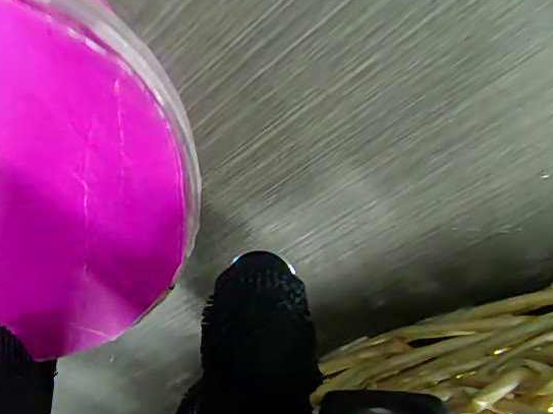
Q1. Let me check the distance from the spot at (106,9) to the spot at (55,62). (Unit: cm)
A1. about 1.7 cm

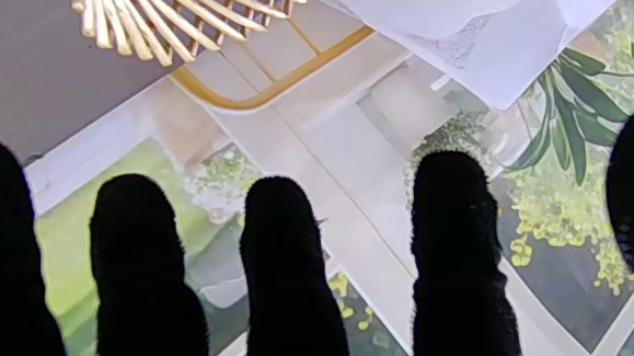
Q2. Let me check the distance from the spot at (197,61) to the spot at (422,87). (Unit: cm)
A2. about 20.5 cm

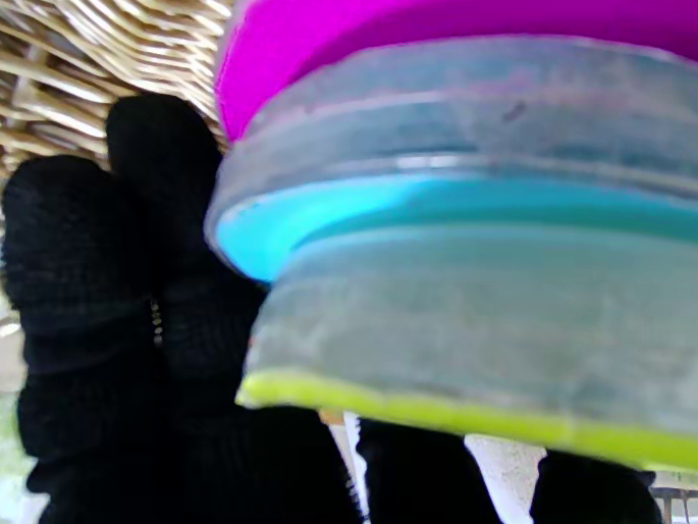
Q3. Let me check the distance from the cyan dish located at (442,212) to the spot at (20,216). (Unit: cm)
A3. about 6.6 cm

